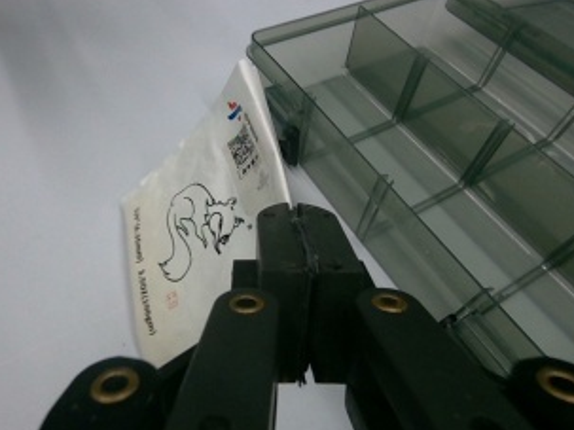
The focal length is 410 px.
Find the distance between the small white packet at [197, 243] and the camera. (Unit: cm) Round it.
I'd estimate 13 centimeters.
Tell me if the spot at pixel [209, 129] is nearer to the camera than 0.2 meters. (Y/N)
Y
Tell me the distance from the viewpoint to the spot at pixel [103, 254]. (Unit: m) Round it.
Roughly 0.16 meters from the viewpoint.
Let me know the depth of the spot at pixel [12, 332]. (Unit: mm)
143 millimeters or so.
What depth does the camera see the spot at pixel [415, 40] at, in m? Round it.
Roughly 0.25 meters.
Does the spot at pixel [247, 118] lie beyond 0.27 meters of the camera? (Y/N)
N
